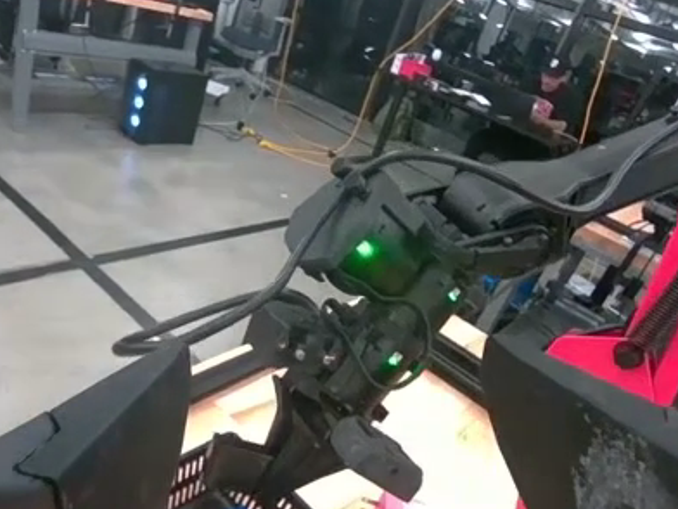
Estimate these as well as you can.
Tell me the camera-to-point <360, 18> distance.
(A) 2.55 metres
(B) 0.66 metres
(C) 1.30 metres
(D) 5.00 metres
(D)

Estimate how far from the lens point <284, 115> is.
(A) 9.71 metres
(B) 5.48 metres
(B)

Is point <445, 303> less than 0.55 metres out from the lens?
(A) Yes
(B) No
(A)

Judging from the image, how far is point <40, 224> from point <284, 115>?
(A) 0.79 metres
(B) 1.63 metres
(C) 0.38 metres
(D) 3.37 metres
(D)

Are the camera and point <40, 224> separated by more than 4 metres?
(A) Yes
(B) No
(B)

